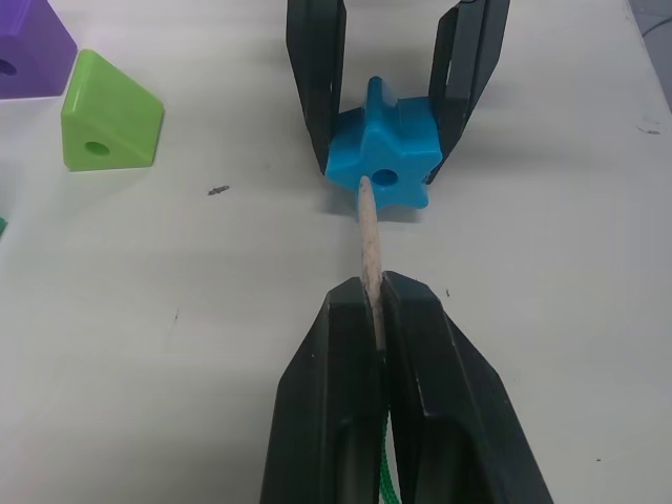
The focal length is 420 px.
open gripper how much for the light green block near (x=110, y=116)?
3 centimeters
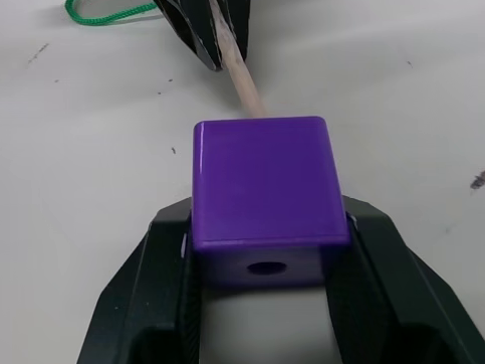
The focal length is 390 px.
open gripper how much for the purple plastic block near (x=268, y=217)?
3 centimeters
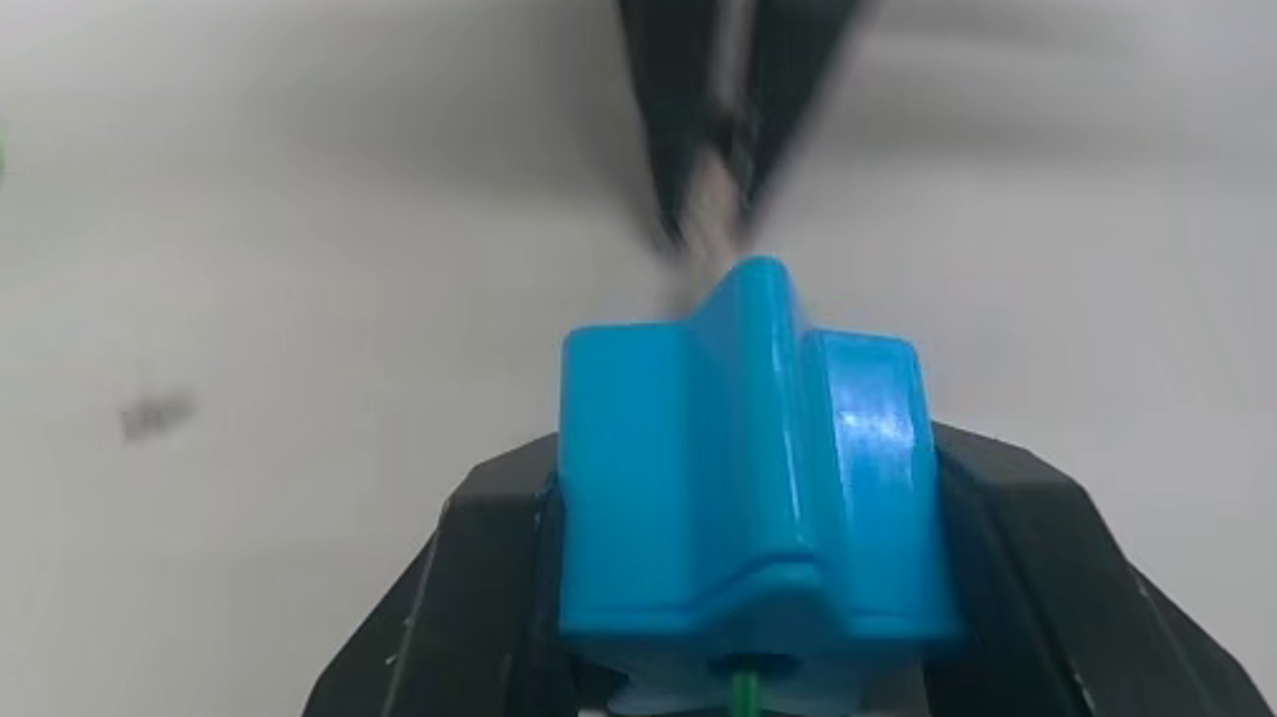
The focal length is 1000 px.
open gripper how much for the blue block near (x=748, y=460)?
3 centimeters
